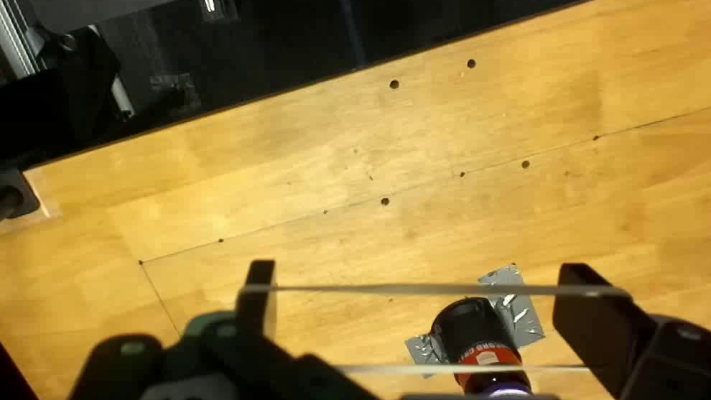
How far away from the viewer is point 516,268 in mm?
651

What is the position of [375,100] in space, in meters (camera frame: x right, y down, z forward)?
(0.020, -0.105, 0.557)

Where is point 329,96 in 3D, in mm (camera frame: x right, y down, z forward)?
(-28, -108, 552)

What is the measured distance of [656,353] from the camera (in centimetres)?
10.8

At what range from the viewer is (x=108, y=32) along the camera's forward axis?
1327 mm

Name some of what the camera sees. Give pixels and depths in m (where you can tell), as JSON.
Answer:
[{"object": "black pole", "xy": [8, 202], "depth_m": 0.539}, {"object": "bottle", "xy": [490, 353], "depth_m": 0.596}, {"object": "pale elastic", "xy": [359, 289]}]

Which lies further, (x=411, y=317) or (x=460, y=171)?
(x=411, y=317)

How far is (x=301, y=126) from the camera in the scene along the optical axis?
56.3 cm

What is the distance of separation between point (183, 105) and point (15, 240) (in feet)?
2.879

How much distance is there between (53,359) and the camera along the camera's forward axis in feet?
2.179

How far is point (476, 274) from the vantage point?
0.650 m

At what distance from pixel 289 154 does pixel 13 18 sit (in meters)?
0.853

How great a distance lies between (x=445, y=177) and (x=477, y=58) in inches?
5.13

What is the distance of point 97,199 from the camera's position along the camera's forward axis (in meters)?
0.581

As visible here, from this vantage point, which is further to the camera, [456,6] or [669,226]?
[456,6]

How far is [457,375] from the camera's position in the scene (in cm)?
65.8

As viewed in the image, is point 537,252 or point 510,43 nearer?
point 510,43

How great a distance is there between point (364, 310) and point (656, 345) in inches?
22.00
